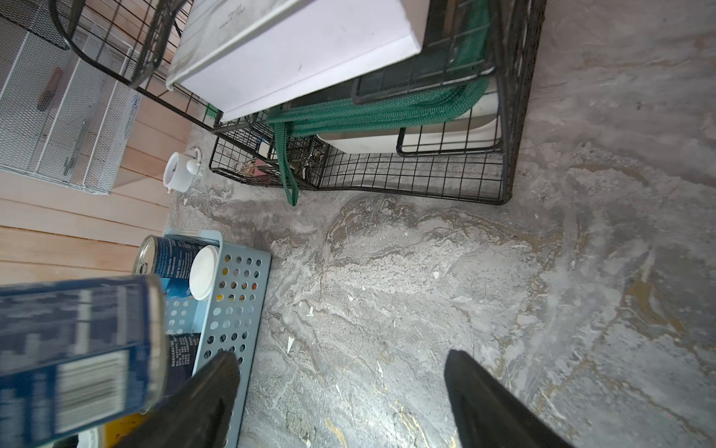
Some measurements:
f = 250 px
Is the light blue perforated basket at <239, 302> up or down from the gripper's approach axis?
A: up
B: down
B
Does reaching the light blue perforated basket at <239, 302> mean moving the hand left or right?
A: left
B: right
A
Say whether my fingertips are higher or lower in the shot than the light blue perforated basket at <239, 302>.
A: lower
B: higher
A
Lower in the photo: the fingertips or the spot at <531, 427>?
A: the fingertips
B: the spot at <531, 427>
B
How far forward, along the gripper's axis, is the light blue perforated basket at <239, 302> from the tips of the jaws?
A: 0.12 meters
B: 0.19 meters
B
